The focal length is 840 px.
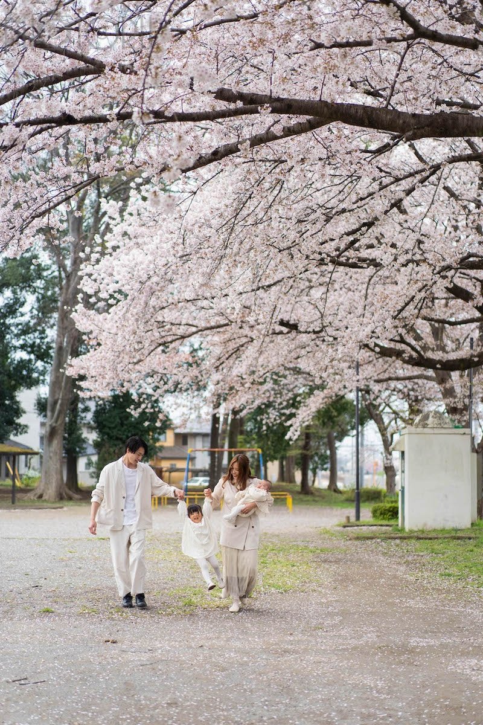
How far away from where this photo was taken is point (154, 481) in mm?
8602

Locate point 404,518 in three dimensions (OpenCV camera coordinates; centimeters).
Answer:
(351, 335, 1802)

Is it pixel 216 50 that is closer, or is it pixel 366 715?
pixel 366 715

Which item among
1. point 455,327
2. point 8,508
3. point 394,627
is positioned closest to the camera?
point 394,627

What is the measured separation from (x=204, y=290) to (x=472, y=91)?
5.58 metres

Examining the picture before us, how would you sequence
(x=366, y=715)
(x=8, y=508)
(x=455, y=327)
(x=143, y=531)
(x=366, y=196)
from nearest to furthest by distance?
(x=366, y=715), (x=143, y=531), (x=366, y=196), (x=455, y=327), (x=8, y=508)

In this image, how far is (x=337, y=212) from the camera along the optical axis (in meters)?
10.5

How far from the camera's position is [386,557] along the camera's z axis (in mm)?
13219

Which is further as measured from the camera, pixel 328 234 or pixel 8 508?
pixel 8 508

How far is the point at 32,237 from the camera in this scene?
843 centimetres

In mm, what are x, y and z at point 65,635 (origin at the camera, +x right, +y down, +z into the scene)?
(-1361, 2113, 6461)

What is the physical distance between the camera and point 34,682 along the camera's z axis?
4.95m

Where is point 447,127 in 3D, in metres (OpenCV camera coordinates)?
(1.65, -1.89, 6.71)

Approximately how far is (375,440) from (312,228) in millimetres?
49942

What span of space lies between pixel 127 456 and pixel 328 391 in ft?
50.3

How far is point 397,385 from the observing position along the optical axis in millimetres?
28609

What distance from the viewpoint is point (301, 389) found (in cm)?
3344

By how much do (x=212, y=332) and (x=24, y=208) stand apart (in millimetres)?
9576

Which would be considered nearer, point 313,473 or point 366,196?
point 366,196

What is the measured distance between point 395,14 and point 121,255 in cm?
1139

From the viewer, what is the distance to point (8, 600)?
8375mm

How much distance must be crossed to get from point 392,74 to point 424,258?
10.5 feet

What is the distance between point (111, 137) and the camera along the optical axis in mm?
7215
